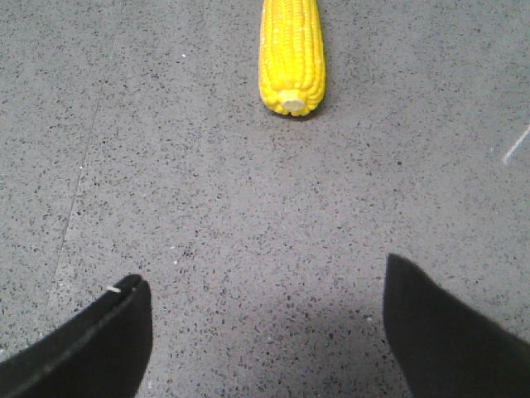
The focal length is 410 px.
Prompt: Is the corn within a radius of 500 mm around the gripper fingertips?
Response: yes

